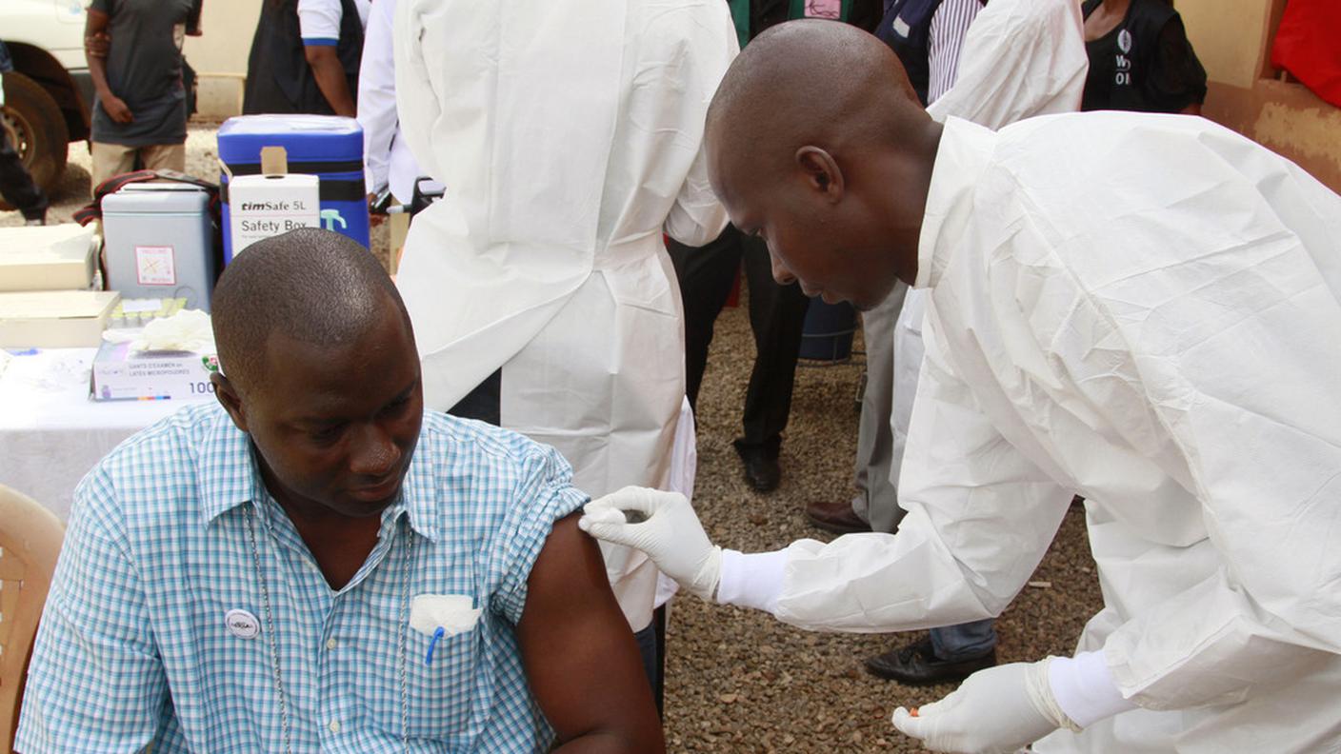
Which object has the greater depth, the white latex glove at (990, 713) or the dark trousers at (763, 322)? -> the dark trousers
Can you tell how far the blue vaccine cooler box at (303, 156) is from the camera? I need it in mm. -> about 3638 millimeters
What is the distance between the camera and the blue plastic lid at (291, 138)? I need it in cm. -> about 362.4 centimeters
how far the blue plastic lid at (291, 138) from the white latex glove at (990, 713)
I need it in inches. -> about 68.3 inches
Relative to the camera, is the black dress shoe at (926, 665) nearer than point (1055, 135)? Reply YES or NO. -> NO
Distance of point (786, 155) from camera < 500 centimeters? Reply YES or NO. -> YES
